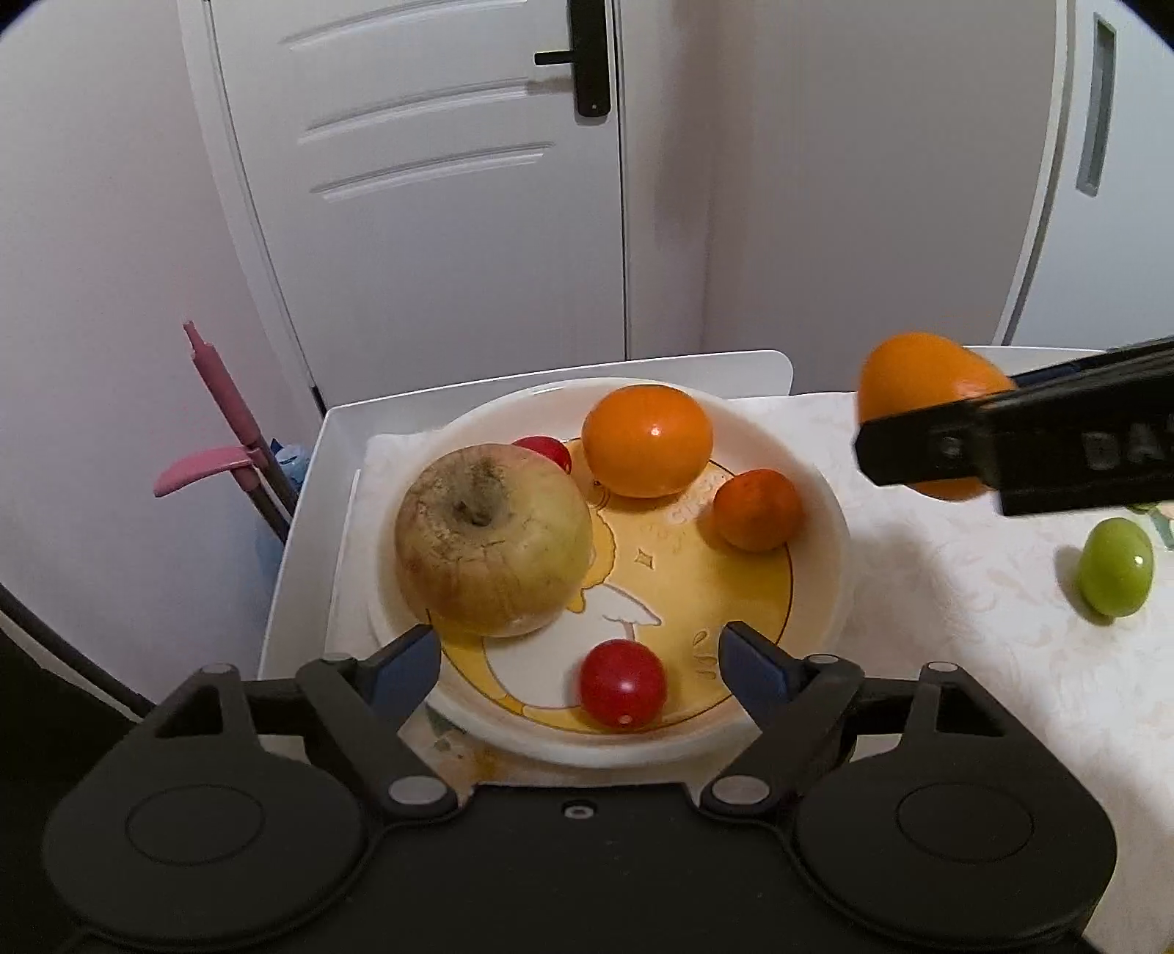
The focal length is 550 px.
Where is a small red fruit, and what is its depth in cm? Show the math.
Location: (621, 674)
Edge pixels: (579, 684), (666, 684)
Span in pixels = 666 - 579 = 87 px
Physical span ≈ 2.9 cm
Depth = focal length * physical span / span in pixels = 550 * 2.9 / 87 = 18.3 cm
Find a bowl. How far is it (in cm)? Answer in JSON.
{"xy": [666, 581], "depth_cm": 22.9}
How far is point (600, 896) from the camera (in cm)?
4.5
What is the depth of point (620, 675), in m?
0.17
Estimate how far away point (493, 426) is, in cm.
27.2
